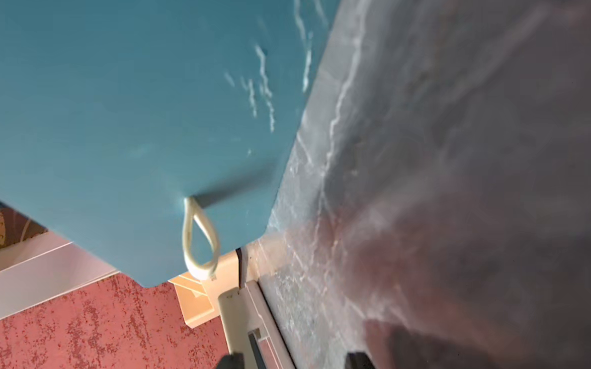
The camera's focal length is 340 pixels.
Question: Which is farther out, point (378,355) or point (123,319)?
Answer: point (123,319)

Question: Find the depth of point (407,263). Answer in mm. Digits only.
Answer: 63

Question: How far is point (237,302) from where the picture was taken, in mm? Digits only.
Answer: 279

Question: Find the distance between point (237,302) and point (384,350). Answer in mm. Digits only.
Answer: 212

